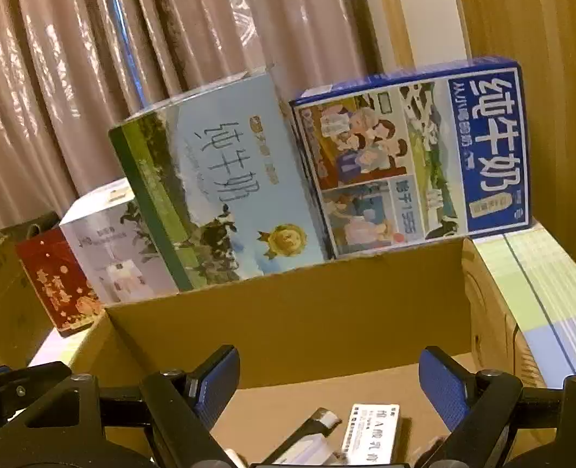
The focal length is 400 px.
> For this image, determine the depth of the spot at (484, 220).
19 in.
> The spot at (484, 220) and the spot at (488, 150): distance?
4 in.
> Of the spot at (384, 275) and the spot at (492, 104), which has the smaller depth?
The spot at (384, 275).
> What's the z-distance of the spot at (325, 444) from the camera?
10 in.
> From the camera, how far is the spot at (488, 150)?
17 in.
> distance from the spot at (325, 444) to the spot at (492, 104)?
16 in.
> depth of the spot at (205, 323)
14 in.
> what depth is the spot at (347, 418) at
13 in.
